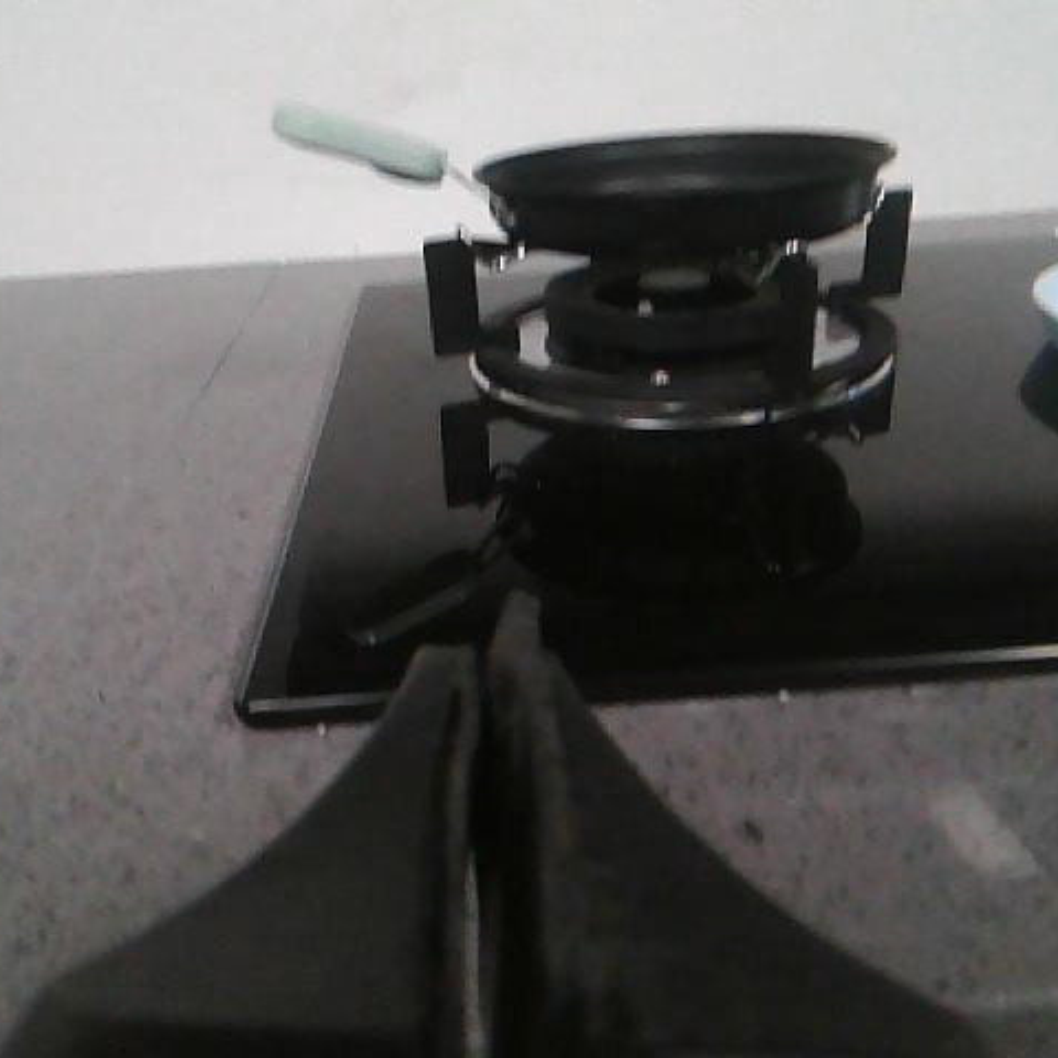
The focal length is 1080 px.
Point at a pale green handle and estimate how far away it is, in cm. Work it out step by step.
Position in the image: (404, 155)
Endpoints: (273, 114), (445, 169)
Size in the image = sqrt((445 - 273)^2 + (169 - 114)^2) = 181 px
Physical size ≈ 6.2 cm
Distance = focal length * physical size / size in the image = 1080 * 6.2 / 181 = 37.0 cm
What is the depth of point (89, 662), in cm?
28.5
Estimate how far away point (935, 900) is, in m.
0.196
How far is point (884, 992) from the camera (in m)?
0.061
